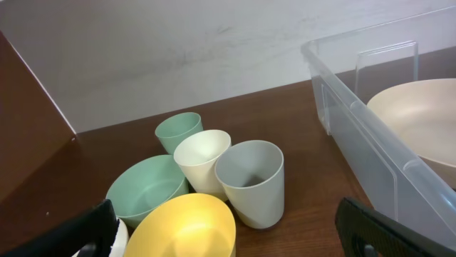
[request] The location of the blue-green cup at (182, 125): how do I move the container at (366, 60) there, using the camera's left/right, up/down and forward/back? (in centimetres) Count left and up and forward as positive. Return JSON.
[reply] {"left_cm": 32.8, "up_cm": -11.6, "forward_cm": 0.0}
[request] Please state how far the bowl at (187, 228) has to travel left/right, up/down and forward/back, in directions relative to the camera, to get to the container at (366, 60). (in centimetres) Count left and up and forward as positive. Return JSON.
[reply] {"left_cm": -29.8, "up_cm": 24.8, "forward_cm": 11.9}
